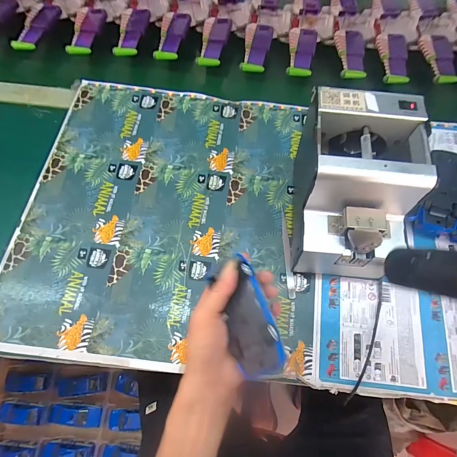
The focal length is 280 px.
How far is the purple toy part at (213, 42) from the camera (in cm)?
51.3
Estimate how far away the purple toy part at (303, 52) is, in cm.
51.4
